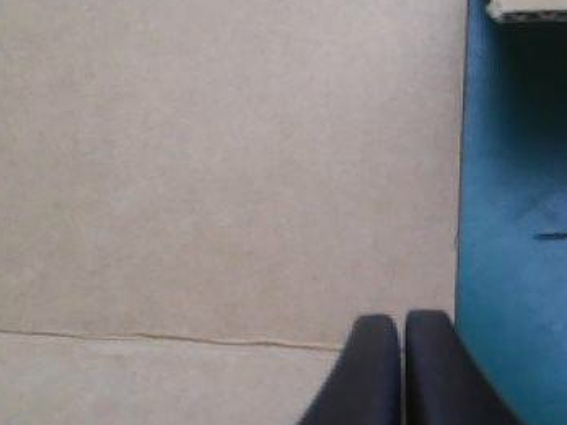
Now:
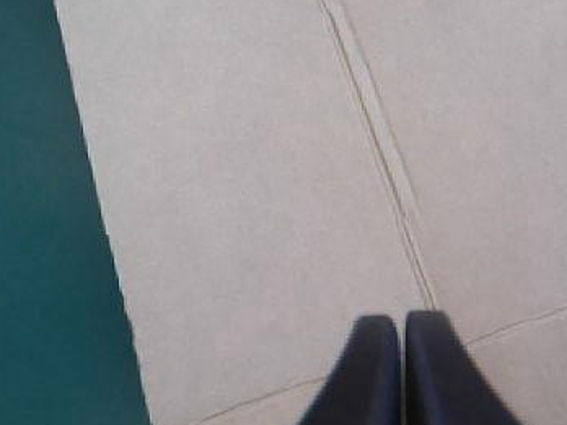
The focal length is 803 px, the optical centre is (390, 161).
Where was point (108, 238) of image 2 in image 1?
out of view
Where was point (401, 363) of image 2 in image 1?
on the gripper
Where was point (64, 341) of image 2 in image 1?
out of view
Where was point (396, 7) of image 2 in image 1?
out of view
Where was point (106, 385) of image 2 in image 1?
out of view
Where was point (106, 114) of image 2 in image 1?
out of view
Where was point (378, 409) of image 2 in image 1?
on the gripper
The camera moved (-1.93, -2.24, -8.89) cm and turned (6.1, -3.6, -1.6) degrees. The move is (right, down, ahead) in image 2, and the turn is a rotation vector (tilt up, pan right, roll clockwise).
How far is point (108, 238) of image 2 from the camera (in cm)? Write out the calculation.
Same point in image 1: out of view, so can't triangulate
Depth by eye ≈ 30.4 cm
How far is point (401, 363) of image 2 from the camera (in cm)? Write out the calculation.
Same point in image 1: it moves with the camera, so can't triangulate
Depth by eye ≈ 10.0 cm
